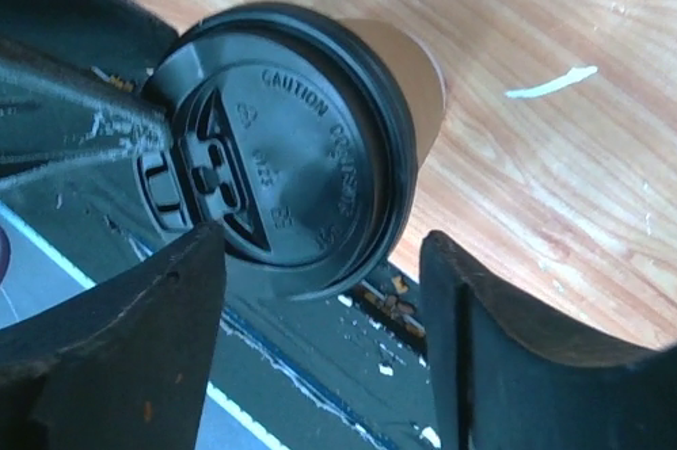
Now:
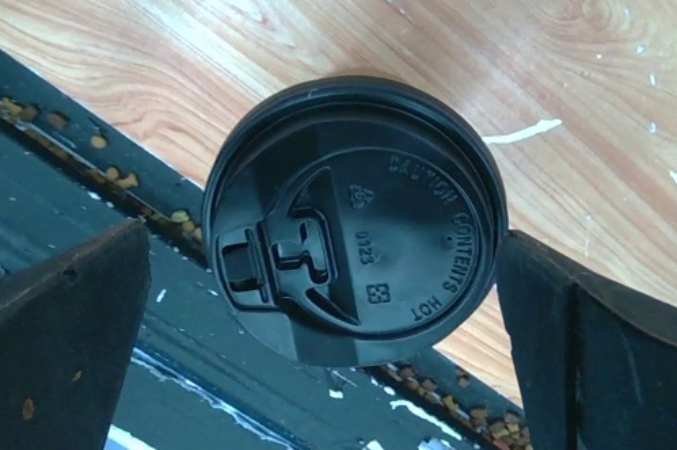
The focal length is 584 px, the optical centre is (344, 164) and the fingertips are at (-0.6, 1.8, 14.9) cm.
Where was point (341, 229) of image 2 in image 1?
[239, 150]
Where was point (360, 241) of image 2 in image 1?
[257, 161]
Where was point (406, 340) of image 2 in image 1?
[312, 269]
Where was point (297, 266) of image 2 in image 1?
[213, 190]
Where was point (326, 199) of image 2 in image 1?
[224, 120]
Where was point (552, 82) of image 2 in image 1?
[580, 23]
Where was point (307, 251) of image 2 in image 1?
[218, 174]
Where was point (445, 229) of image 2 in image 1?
[331, 148]
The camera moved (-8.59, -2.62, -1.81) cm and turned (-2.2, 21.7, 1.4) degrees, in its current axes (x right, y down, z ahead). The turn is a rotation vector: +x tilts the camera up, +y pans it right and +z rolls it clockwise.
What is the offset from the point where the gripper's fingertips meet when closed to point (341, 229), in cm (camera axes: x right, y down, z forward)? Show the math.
In image 1: (239, 150)
Lens distortion: small
Without the rotation = (239, 150) rotated by (2.2, -21.7, -1.4) degrees = (-21, 129)
Disparity in x = -21 - 341 = -362 px
Pixels from centre = -21 - 344 = -365 px
Depth = (focal length · move right - pixels from centre · move ahead) / disparity = (584 · (-8.59) - (-365) · (-1.81)) / (-362) = (-5016.56 - 660.65) / (-362) = -5677.21 / (-362) = 15.7 cm
Right of the camera = (x - centre x) · depth / focal length = (341 - 344) · 15.7 / 584 = -0.1 cm
Down from the camera = (y - centre y) · depth / focal length = (229 - 164) · 15.7 / 584 = 1.7 cm
Offset = (right, down, depth) - fingertips = (-0.1, 1.7, 15.7) - (-0.6, 1.8, 14.9) = (0.5, -0.1, 0.8) cm
Between the fingers? maybe
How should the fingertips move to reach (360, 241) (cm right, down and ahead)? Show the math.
In image 1: (257, 161)
Lens distortion: small
Without the rotation = (257, 161) rotated by (2.2, -21.7, -1.4) degrees = (4, 142)
Disparity in x = 4 - 360 = -356 px
Pixels from centre = 4 - 344 = -340 px
Depth = (focal length · move right - pixels from centre · move ahead) / disparity = (584 · (-8.59) - (-340) · (-1.81)) / (-356) = (-5016.56 - 615.4) / (-356) = -5631.96 / (-356) = 15.8 cm
Right of the camera = (x - centre x) · depth / focal length = (360 - 344) · 15.8 / 584 = 0.4 cm
Down from the camera = (y - centre y) · depth / focal length = (241 - 164) · 15.8 / 584 = 2.1 cm
Offset = (right, down, depth) - fingertips = (0.4, 2.1, 15.8) - (-0.6, 1.8, 14.9) = (1.0, 0.3, 0.9) cm
Between the fingers? yes
